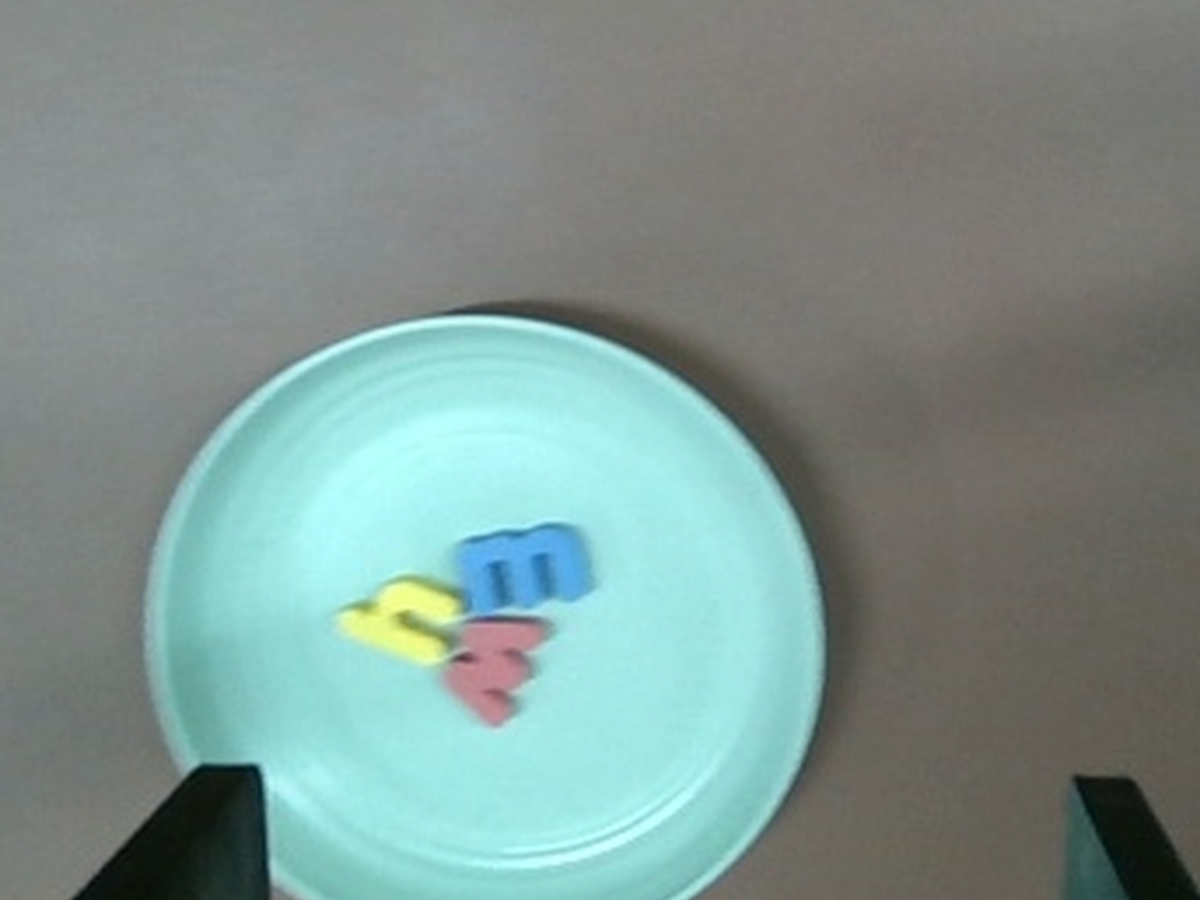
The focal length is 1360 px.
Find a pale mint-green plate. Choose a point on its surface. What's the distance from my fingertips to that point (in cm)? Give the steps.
Where the fingertips would meet: at (671, 842), depth ~ 16.4 cm
Pale mint-green plate: at (439, 824), depth ~ 43.5 cm
Ahead = object depth - fingertip depth = 43.5 - 16.4 = 27.1 cm
Right of the fingertips ~ -9.2 cm
Down from the fingertips ~ 9.7 cm
Straight-line distance = sqrt(ahead**2 + right**2 + down**2) = sqrt(27.1**2 + (-9.2)**2 + 9.7**2) = 30.2 cm
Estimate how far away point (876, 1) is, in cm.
40.1
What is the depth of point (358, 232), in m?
0.413
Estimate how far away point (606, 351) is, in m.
0.389
